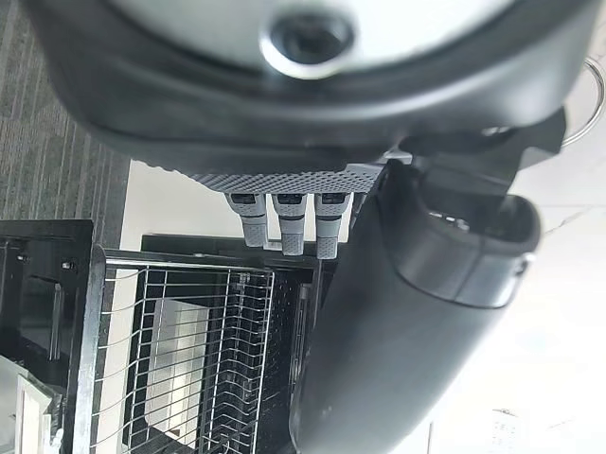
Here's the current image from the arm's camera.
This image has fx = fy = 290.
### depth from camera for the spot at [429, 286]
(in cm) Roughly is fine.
6 centimetres

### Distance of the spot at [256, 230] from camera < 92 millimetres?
no

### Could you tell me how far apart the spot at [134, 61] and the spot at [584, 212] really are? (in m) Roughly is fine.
0.96 metres

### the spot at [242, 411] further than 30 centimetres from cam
yes

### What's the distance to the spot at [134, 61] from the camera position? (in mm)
47 millimetres

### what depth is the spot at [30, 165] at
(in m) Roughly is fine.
0.63 metres

